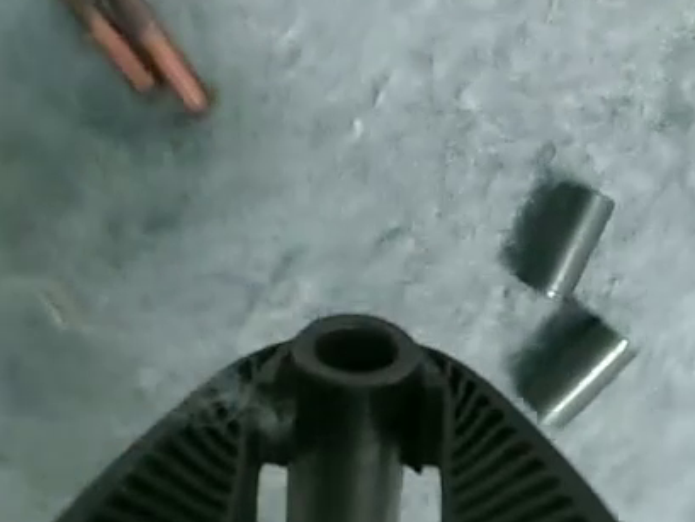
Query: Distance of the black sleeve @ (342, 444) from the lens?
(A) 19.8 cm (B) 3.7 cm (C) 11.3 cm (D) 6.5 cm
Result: C
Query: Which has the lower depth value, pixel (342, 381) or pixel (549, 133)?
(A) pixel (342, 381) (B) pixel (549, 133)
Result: A
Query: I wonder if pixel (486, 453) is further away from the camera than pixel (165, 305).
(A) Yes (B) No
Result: B
